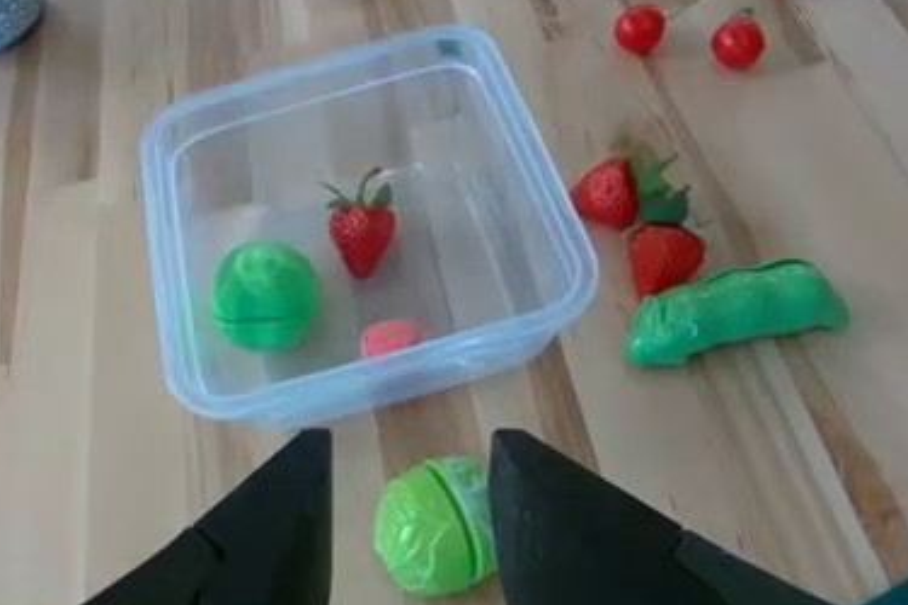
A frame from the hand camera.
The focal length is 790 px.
In the camera's view, should the gripper head left or right to get from the green pod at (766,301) to the green ball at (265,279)? Answer: left
From the camera's view, is it untrue that the green ball is not to the right of the green pod? Answer: no
